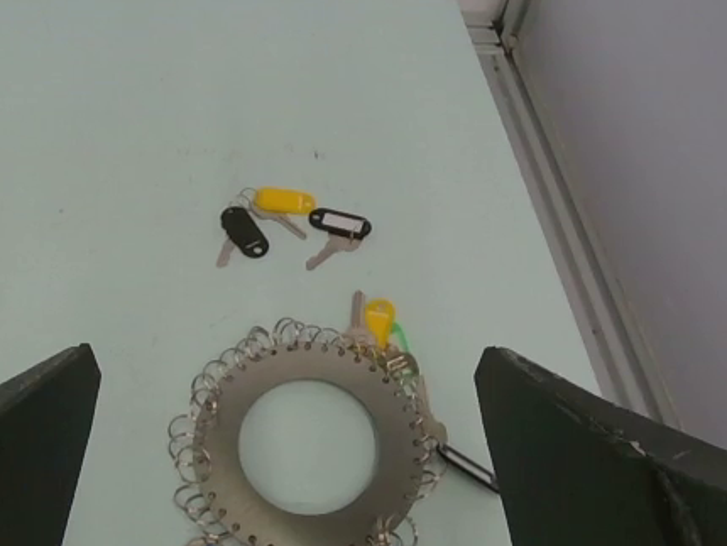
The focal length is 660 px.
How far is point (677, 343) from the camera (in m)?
0.466
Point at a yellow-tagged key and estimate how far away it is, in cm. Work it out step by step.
Location: (274, 200)
Edges: (254, 198), (316, 205)
Size in pixels = sqrt((316 - 254)^2 + (205 - 198)^2) = 62 px
Real size ≈ 5.0 cm
Depth = focal length * real size / size in pixels = 660 * 5.0 / 62 = 53.2 cm
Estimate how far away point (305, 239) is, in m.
0.509
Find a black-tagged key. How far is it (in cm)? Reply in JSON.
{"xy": [237, 220], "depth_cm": 51.0}
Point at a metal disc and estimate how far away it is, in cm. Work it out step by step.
Location: (305, 538)
Edges: (201, 436), (421, 470)
Size in pixels = sqrt((421 - 201)^2 + (470 - 436)^2) = 223 px
Real size ≈ 13.6 cm
Depth = focal length * real size / size in pixels = 660 * 13.6 / 223 = 40.3 cm
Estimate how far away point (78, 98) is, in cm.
58.2
